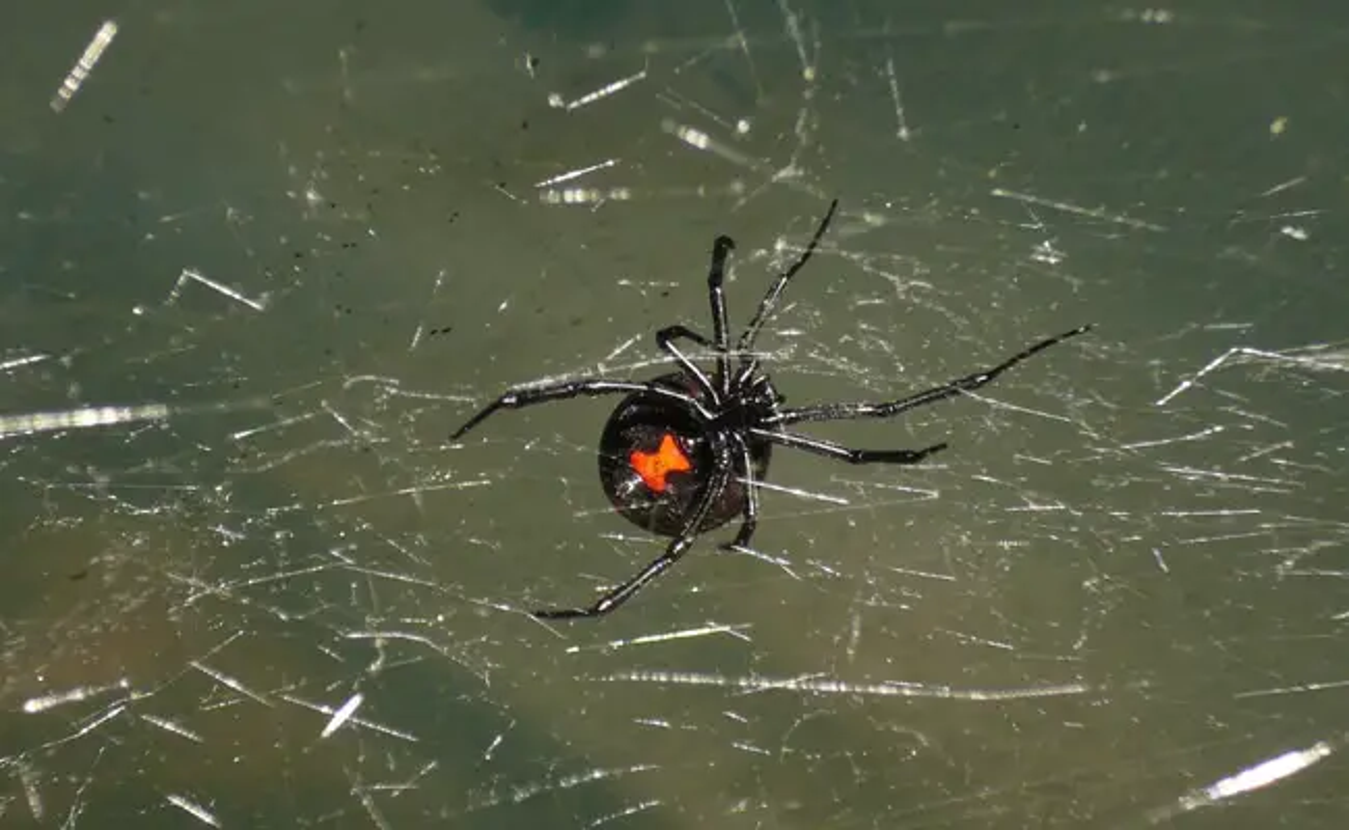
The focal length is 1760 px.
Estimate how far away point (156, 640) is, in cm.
11.0
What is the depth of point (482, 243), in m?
0.111
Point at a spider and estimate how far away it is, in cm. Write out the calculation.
Location: (712, 430)
Endpoints: (451, 436), (1086, 330)
Span in the image = √((1086 - 451)² + (436 - 330)²) = 644 px
True span ≈ 3.7 cm
Depth = focal length · true span / span in the image = 1760 · 3.7 / 644 = 10.1 cm
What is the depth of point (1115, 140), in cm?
10.8
